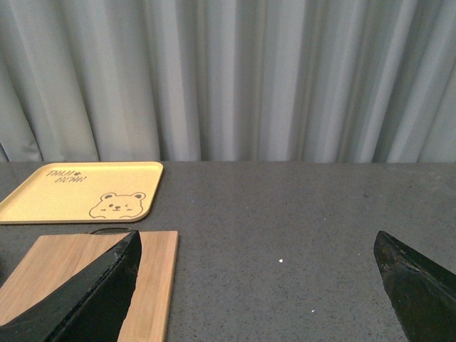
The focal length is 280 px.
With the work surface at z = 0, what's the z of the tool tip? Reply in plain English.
I'd estimate 0.279 m.
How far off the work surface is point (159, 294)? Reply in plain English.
It's 0.019 m up.
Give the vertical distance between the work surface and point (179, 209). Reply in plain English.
It's 0.000 m up.
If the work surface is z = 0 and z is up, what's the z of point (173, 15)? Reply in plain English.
It's 0.346 m up.
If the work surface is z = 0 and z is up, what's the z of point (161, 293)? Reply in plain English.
It's 0.019 m up.
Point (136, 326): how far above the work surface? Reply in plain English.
Its height is 0.020 m.
